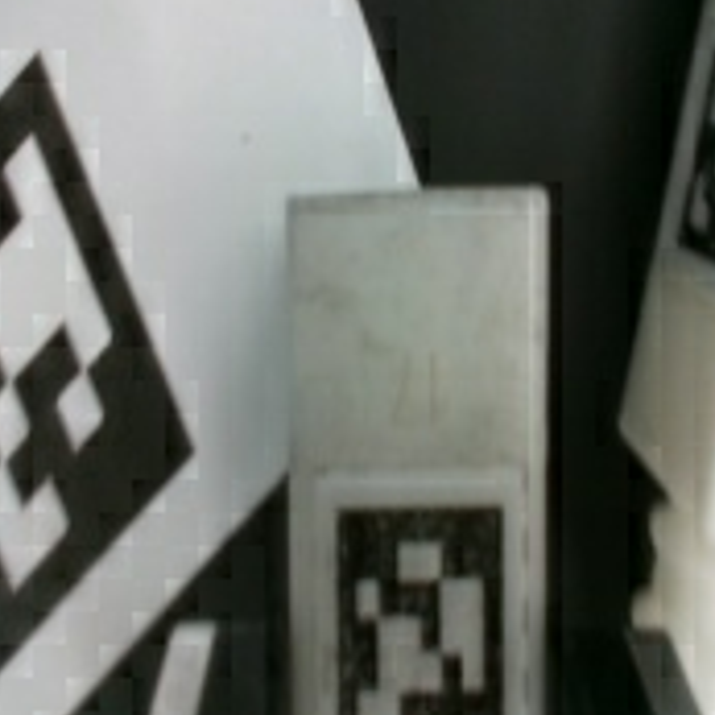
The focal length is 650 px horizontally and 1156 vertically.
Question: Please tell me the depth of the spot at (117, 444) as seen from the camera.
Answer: I'd estimate 4.8 in.

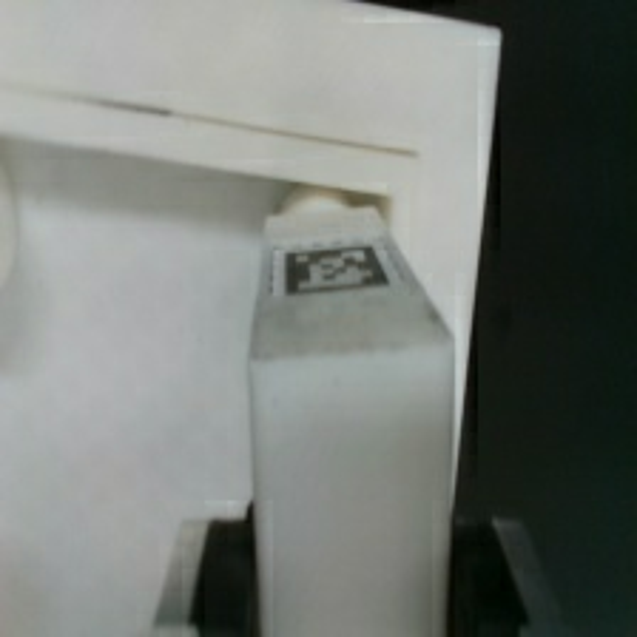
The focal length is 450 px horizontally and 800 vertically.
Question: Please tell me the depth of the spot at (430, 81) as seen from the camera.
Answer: I'd estimate 4.9 in.

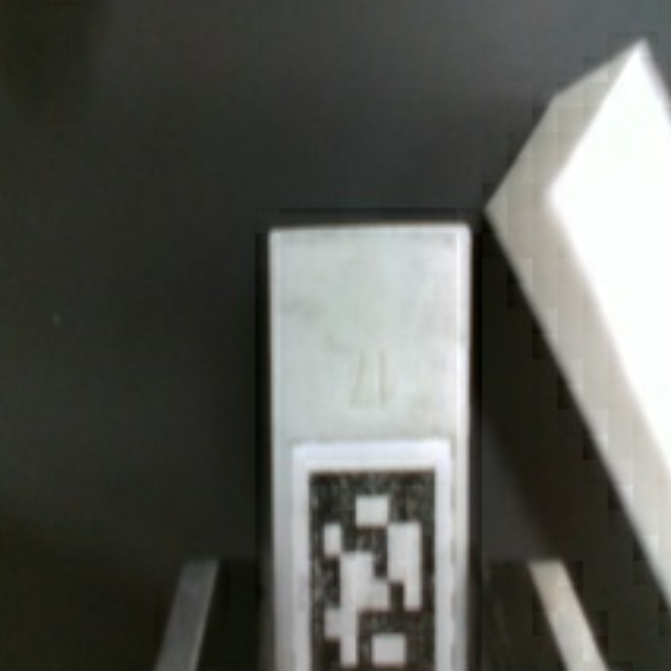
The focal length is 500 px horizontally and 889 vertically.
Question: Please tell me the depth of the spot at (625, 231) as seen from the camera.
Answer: I'd estimate 3.3 in.

